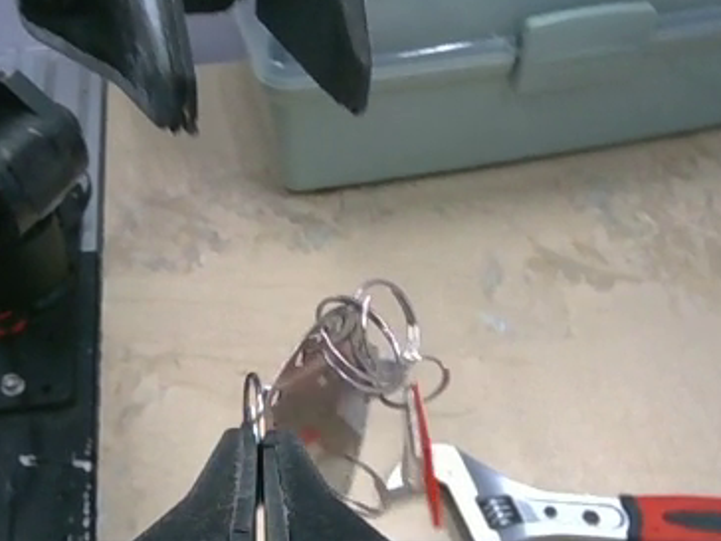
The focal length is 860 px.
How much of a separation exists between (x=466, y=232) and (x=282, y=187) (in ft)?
0.46

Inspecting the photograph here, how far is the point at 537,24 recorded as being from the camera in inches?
21.80

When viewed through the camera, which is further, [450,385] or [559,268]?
[559,268]

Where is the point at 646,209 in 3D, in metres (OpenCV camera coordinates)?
(0.204, -0.044, 0.640)

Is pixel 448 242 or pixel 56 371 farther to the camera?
pixel 448 242

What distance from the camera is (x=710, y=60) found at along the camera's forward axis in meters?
0.64

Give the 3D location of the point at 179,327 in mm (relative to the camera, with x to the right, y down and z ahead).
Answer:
(-117, 37, 543)

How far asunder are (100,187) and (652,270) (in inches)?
15.63

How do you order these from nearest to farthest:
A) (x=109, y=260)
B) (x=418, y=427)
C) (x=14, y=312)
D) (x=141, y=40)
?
(x=141, y=40)
(x=418, y=427)
(x=14, y=312)
(x=109, y=260)

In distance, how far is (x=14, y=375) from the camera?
19.55 inches

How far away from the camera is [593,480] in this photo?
0.48 m

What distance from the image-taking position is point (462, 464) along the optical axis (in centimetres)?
46.9

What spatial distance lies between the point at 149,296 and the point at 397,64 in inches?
8.70

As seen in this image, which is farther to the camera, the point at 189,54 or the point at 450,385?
the point at 450,385

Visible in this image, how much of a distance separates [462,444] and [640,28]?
0.30 meters

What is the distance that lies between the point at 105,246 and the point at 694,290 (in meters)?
0.40

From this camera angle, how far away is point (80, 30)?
0.20 metres

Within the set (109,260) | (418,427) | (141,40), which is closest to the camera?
(141,40)

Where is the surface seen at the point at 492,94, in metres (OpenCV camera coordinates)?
(0.088, -0.120, 0.596)

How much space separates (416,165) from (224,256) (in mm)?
157

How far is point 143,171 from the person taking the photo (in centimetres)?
64.8

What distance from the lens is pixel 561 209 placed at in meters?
0.64

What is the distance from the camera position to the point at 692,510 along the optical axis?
458 millimetres
